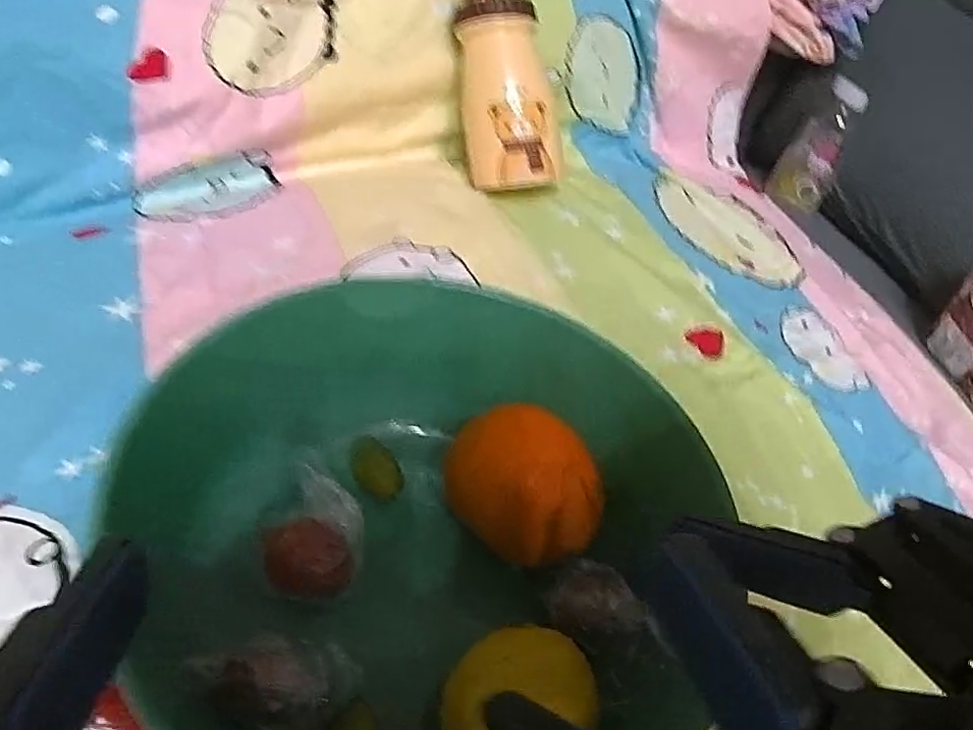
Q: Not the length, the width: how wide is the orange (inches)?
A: Close to 2.6 inches.
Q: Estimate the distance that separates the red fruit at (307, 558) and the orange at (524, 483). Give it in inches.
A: Best guess: 3.2 inches.
